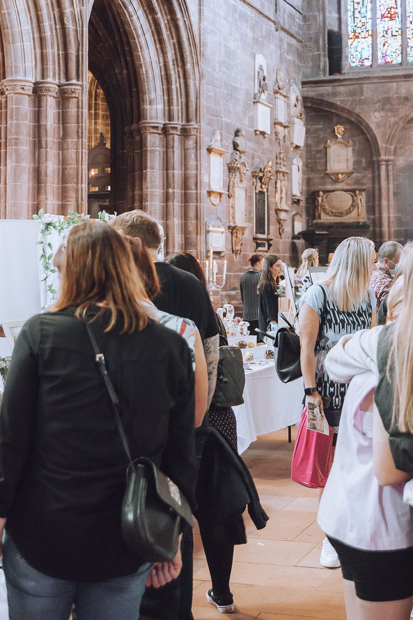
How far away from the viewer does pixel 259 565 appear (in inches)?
193

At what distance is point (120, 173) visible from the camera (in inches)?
558

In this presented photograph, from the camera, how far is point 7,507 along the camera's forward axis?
84.5 inches

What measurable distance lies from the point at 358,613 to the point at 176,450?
2.00ft

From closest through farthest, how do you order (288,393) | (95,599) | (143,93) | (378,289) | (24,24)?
(95,599), (378,289), (288,393), (24,24), (143,93)

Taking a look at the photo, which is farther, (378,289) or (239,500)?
(378,289)

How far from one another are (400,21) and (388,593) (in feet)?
59.3

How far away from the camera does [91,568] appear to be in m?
2.12

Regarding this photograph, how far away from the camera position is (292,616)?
4.20 m

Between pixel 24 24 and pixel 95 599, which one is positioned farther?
pixel 24 24

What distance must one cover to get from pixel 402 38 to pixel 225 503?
1686 centimetres

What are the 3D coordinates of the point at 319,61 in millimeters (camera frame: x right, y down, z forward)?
(2256, -4930, 19040)

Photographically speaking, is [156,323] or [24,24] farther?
[24,24]

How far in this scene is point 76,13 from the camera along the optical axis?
10.9m

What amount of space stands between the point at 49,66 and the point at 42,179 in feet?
4.24

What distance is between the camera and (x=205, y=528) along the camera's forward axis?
12.8ft

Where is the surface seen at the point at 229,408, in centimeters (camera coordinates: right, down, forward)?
(9, 39, 395)

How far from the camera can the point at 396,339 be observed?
2213 mm

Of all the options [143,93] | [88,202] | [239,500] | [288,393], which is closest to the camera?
[239,500]

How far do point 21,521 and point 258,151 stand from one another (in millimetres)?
14792

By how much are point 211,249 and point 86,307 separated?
12317 mm

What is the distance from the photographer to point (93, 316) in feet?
6.90

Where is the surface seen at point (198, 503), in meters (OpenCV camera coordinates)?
(-0.03, 0.72, 3.70)
